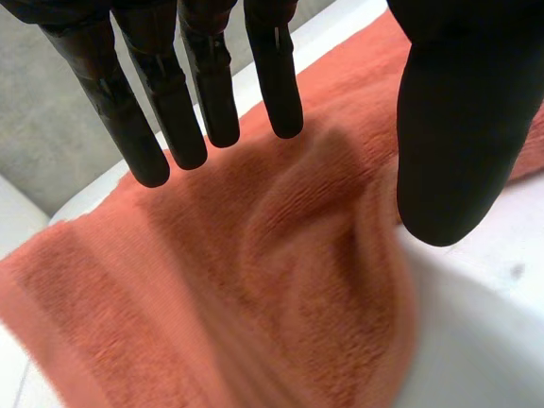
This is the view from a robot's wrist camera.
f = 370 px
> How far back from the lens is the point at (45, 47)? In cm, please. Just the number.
54.2
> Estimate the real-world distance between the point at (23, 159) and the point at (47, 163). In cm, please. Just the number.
3.4
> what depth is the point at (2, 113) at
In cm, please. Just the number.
55.2
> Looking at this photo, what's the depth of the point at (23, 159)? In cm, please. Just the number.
58.1
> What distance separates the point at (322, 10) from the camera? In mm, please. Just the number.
656
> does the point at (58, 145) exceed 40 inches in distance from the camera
no
